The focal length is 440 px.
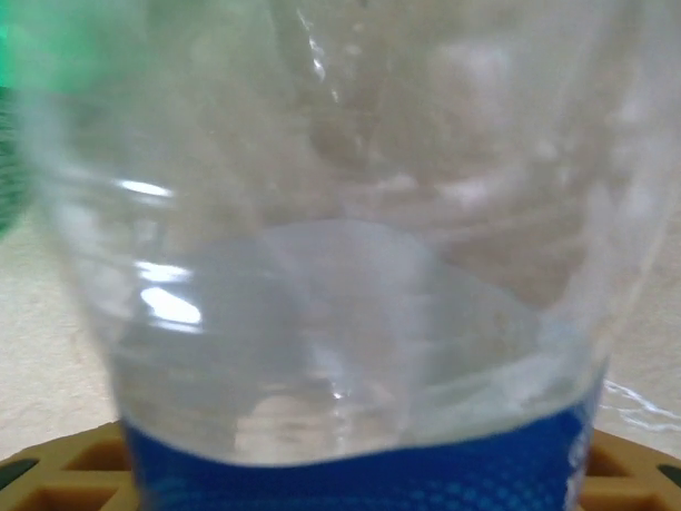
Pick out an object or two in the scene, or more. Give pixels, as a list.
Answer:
- blue label (362, 490)

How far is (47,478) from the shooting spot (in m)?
0.06

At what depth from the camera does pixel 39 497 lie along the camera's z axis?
5.7 centimetres

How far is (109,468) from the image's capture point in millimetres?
71

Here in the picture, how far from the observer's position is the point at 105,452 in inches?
2.77

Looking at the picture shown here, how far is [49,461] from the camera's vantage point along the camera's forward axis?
6.4 centimetres

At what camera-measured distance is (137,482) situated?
60 millimetres

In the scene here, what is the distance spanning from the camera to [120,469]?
0.07 metres
